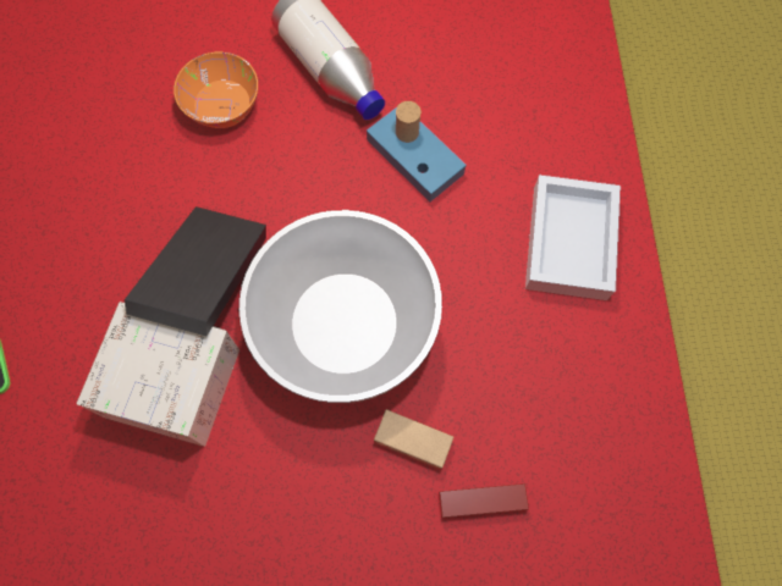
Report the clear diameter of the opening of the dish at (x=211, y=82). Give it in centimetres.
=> 9 cm
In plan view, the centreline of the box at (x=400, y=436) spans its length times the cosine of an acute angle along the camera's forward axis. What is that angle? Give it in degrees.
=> 70°
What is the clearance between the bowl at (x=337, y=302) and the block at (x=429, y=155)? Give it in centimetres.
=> 8 cm
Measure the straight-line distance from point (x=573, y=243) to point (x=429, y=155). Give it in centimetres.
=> 18 cm
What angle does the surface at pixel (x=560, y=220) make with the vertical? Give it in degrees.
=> 90°
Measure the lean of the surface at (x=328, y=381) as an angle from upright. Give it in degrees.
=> 44°
